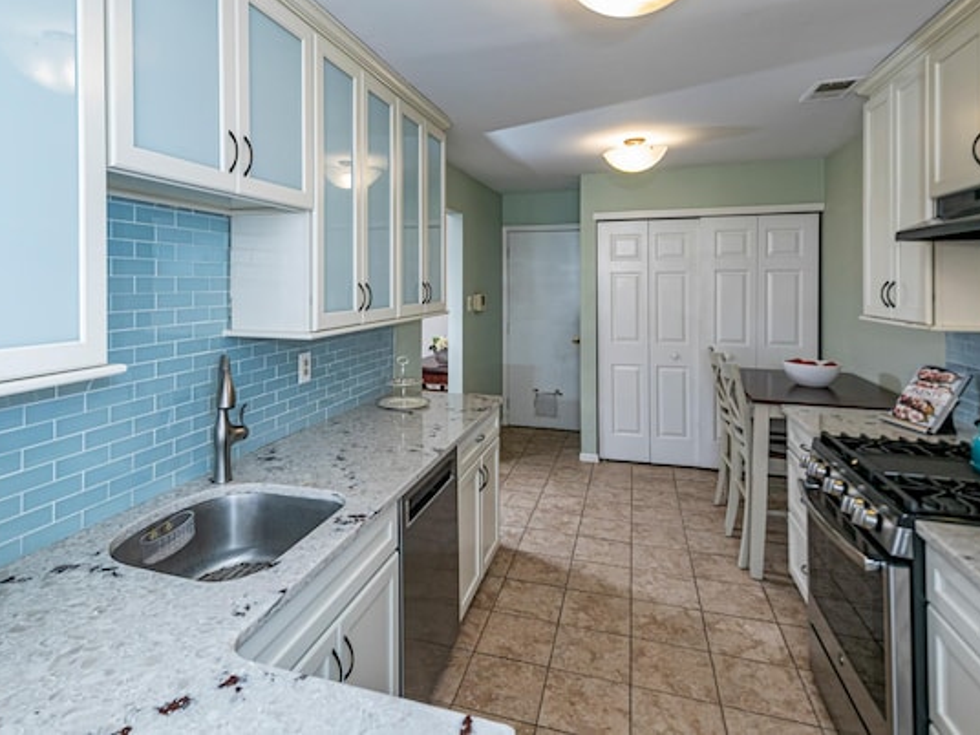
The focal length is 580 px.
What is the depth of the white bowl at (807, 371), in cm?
318.0
